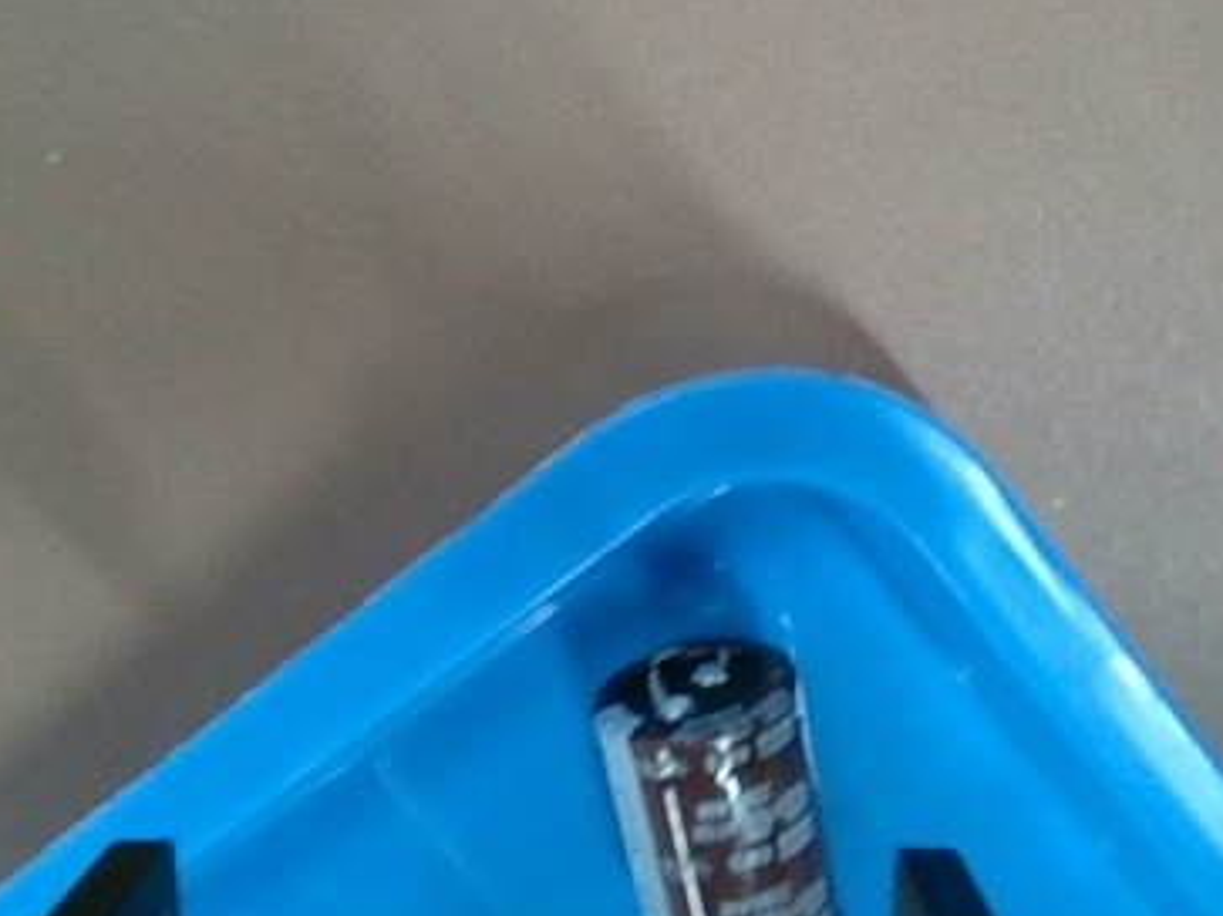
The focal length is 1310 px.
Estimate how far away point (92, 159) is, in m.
0.19
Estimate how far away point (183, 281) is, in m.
0.19
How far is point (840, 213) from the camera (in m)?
0.18
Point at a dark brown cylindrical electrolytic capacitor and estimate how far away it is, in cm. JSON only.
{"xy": [699, 722], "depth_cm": 17.6}
